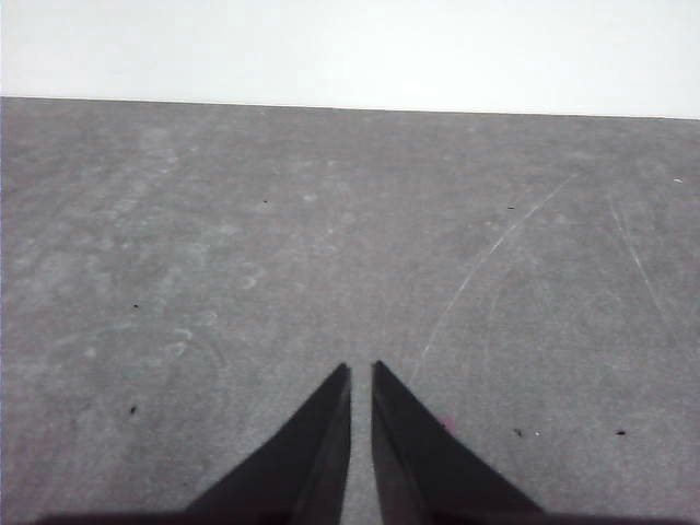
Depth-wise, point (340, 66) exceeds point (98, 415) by 41.4 centimeters.
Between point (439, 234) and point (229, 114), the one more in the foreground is point (439, 234).
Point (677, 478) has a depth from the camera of 23.2 centimeters.
